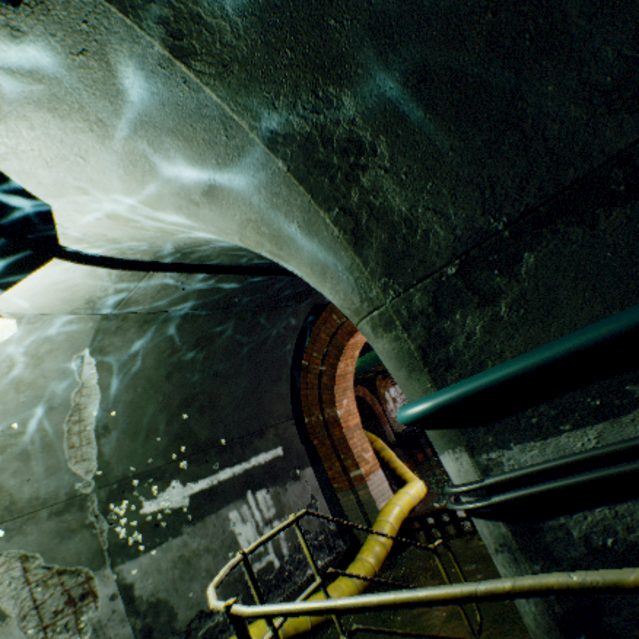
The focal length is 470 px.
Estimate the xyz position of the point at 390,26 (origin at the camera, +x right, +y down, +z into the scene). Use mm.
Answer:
(275, -1165, 2064)

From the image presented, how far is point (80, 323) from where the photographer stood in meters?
4.75

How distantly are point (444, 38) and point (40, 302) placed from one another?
361 cm

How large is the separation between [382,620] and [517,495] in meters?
4.93

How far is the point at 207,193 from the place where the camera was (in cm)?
272

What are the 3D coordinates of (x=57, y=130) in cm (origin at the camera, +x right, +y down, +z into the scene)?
(-136, -96, 244)

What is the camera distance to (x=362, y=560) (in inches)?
276

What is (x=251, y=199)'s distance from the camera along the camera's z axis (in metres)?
2.66

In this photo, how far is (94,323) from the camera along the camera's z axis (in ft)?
16.0

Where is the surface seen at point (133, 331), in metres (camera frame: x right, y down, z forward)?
(-2.22, 0.17, 5.41)

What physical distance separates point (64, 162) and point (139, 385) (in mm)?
3818

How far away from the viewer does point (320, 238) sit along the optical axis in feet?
8.74

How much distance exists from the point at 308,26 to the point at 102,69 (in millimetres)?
949

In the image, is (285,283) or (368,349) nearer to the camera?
(285,283)

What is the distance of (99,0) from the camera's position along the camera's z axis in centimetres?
200

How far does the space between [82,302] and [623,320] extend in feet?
13.6

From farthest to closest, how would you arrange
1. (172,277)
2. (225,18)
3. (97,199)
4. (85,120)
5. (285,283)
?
1. (285,283)
2. (172,277)
3. (97,199)
4. (85,120)
5. (225,18)

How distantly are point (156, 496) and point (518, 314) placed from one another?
543 centimetres

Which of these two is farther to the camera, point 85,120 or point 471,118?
point 85,120

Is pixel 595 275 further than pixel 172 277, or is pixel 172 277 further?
pixel 172 277

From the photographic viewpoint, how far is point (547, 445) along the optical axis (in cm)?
230

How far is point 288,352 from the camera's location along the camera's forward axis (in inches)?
333

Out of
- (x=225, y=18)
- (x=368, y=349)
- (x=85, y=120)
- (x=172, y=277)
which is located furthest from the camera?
(x=368, y=349)
